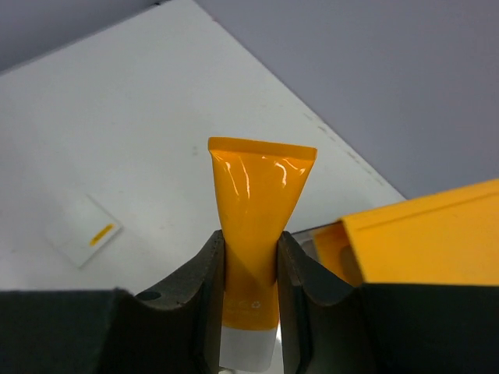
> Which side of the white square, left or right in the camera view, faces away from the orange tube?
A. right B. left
B
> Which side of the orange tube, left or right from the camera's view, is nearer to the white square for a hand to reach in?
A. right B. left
B
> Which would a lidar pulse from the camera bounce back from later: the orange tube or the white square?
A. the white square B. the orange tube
A
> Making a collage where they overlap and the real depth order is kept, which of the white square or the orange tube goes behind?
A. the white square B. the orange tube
A
